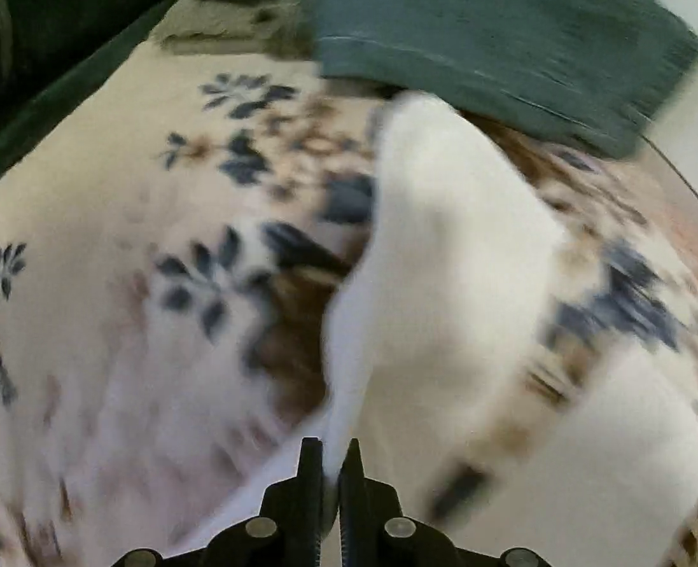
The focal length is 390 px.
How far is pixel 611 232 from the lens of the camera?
246 millimetres

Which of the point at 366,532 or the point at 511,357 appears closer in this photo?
the point at 366,532

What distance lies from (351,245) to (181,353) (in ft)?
0.37

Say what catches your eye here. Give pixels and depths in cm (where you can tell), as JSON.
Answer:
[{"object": "floral blanket", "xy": [79, 329], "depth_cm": 19.7}, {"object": "grey-green folded garment", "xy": [490, 12]}]

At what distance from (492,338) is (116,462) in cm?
22.0

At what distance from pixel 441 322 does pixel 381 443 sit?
0.07 meters

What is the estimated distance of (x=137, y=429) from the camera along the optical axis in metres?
0.18

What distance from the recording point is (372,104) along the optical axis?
10.66 inches

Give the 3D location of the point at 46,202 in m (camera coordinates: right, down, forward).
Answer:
(-0.226, -0.073, 0.228)

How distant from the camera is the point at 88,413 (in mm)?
180

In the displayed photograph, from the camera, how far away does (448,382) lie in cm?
18.6

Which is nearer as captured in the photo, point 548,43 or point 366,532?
point 366,532

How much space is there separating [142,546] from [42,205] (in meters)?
0.25

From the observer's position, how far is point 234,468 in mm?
176

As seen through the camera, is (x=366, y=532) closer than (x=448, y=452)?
Yes

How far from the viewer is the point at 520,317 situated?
212 millimetres

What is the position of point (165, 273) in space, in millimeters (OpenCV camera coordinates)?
(-107, -9, 213)

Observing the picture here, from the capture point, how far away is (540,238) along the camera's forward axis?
0.23m
